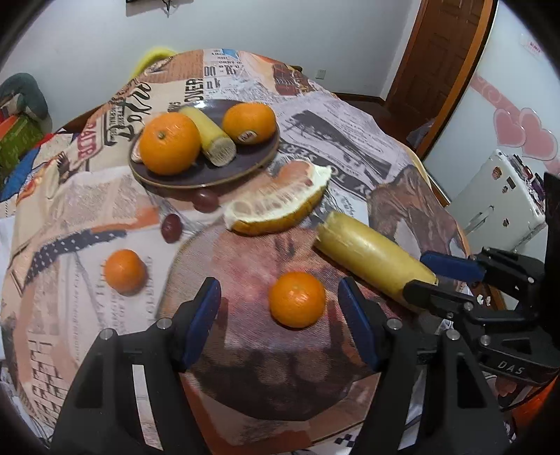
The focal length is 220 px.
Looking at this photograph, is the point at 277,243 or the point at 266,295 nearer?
the point at 266,295

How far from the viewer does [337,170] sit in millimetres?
240

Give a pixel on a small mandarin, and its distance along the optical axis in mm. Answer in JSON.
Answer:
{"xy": [298, 299], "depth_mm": 119}

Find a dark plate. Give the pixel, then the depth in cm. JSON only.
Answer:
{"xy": [252, 165], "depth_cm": 21.7}

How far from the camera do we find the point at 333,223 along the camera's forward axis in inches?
6.23

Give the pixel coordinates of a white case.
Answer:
(497, 196)

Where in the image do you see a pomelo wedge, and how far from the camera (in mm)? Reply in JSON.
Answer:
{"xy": [280, 203], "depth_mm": 179}

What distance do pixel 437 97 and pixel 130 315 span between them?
2.237 metres

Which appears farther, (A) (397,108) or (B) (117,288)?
(A) (397,108)

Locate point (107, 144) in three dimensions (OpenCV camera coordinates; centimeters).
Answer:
(-24.9, -11.7, 21.8)

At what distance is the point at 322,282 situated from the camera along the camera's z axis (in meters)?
0.156

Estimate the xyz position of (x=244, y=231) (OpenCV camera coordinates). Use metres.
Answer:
(-0.030, 0.005, 0.175)

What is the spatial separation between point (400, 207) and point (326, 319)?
17.9 centimetres

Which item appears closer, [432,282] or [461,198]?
[432,282]

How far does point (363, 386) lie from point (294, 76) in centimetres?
67.0

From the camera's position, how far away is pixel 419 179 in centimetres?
29.9

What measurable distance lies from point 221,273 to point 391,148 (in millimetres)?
343

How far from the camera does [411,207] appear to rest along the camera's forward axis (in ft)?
0.819

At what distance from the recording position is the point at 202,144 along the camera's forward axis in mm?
207

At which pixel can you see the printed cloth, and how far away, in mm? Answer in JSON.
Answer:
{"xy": [350, 147], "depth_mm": 288}

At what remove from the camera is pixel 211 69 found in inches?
17.14

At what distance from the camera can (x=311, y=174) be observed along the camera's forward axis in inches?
8.17
